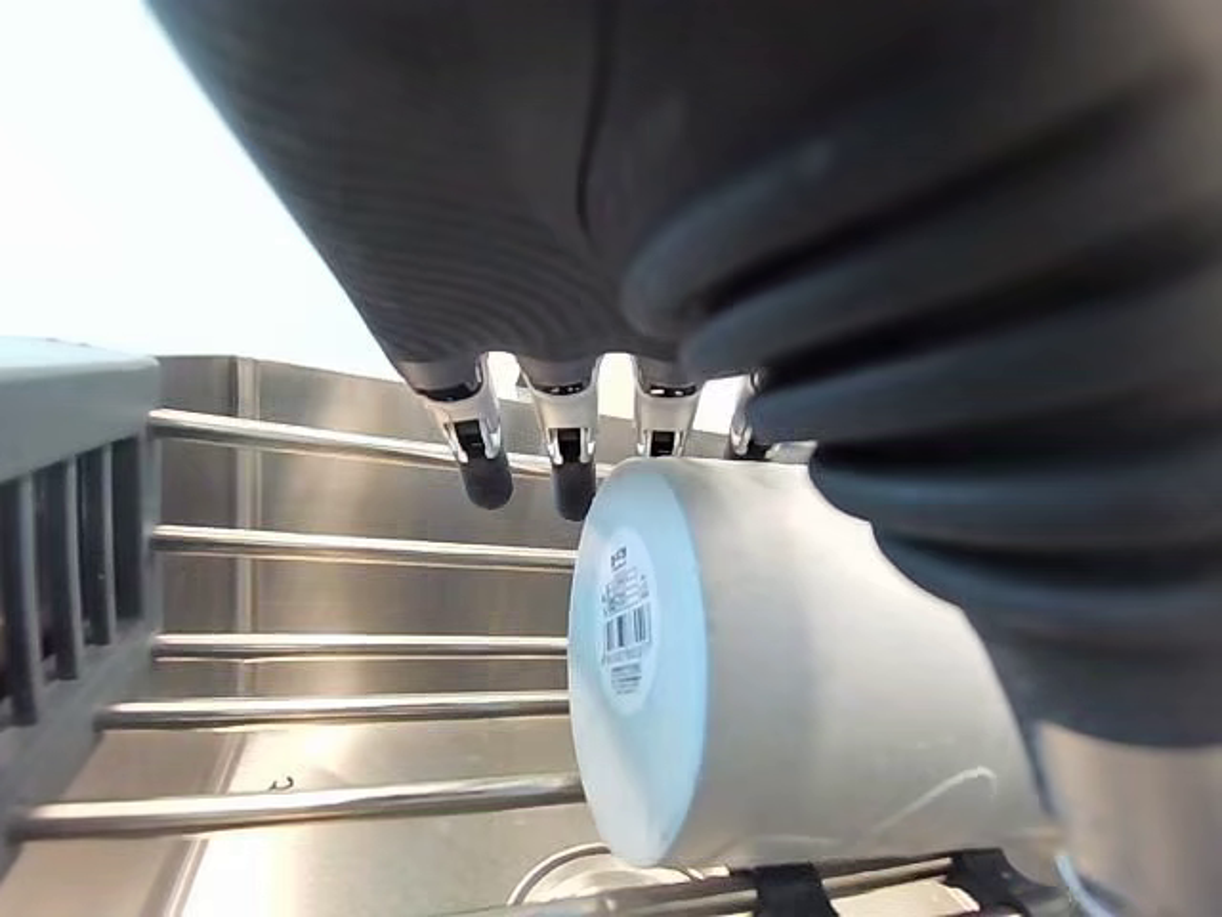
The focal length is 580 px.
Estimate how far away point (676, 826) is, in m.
0.084
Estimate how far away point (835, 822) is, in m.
0.087
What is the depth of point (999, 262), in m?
0.051
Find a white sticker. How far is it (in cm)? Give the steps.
Pixel: (631, 648)
Opposite edges: (629, 530), (629, 711)
Size in pixels = 711 - 530 = 181 px
True size ≈ 3.1 cm
Depth = focal length * true size / size in pixels = 580 * 3.1 / 181 = 9.9 cm
